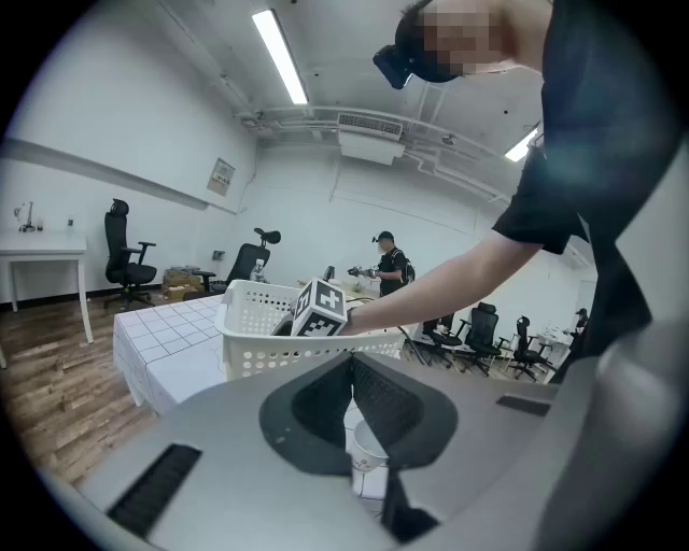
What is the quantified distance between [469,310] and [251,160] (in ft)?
16.59

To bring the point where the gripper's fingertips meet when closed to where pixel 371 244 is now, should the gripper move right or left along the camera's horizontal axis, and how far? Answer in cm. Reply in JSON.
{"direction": "right", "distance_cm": 39.4}

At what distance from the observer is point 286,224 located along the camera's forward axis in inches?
108.32

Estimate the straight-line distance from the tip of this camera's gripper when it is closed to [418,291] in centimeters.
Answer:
19.0

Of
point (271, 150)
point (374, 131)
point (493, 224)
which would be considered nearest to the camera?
point (374, 131)

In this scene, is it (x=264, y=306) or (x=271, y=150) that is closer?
(x=264, y=306)

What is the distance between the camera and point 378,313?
273 mm

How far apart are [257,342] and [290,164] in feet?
11.54

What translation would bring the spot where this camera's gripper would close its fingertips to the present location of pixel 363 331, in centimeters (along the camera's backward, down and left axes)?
(-17.8, 5.1, -2.1)

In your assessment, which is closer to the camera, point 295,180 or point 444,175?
point 444,175

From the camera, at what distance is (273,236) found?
150.1 centimetres

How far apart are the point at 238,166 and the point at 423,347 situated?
468.9 cm

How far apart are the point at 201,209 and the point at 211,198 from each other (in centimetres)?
24.7

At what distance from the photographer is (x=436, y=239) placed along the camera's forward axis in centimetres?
253.3

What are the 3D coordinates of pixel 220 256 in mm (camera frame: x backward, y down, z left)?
(-2689, -359, 2488)

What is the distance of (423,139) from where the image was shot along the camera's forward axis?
1.91m

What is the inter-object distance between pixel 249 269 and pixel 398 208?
2.40 m

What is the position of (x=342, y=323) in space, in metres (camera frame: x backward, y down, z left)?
(-0.245, 0.075, 0.007)

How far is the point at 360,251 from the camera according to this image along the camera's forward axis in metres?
2.67

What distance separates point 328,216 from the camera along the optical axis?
2.68 m

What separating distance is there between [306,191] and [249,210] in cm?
122.5

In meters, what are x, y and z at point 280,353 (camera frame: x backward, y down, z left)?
(-0.186, 0.100, 0.085)

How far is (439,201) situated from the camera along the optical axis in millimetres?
2488

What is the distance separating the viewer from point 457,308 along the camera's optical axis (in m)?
0.25

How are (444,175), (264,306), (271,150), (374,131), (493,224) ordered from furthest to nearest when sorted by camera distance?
(271,150)
(493,224)
(444,175)
(374,131)
(264,306)

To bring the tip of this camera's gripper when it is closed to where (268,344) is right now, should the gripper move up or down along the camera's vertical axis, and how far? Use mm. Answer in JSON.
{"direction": "down", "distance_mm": 30}

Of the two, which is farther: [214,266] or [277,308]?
[214,266]
